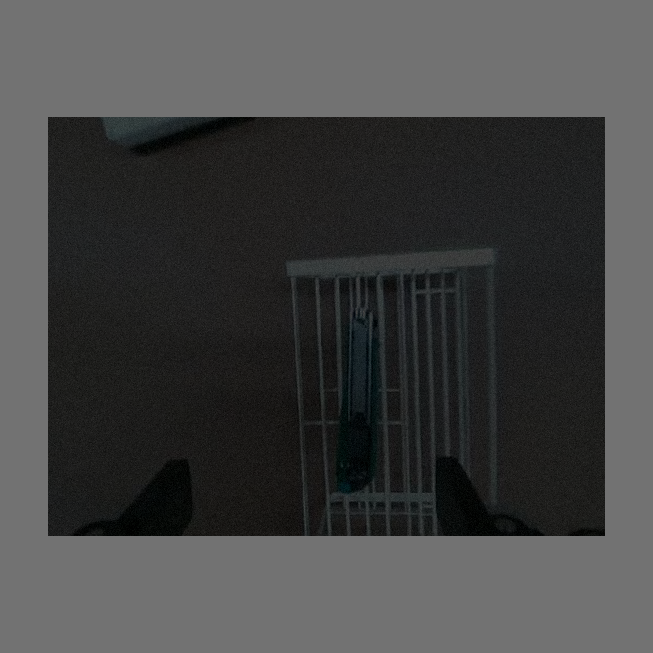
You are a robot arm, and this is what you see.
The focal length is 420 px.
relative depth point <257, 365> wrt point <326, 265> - 20.4 cm
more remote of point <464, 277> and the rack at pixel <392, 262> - point <464, 277>
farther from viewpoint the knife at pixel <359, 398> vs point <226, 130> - point <226, 130>
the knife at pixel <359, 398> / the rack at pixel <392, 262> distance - 13.0 cm
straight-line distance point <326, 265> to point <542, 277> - 29.7 cm
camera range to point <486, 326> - 50.8 cm
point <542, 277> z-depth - 49.4 cm
